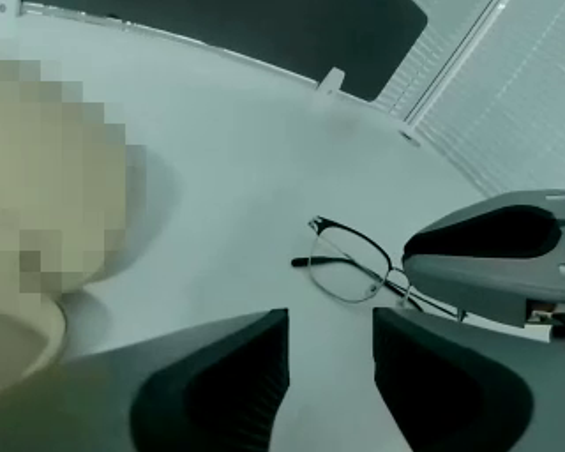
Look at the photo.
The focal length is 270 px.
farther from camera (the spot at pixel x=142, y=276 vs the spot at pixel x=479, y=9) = The spot at pixel x=479, y=9
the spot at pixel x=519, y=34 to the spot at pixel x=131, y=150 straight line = 93.0 centimetres
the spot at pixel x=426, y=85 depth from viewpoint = 61.4 centimetres
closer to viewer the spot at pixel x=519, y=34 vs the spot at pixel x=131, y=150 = The spot at pixel x=131, y=150
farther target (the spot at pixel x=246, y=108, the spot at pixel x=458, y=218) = The spot at pixel x=246, y=108
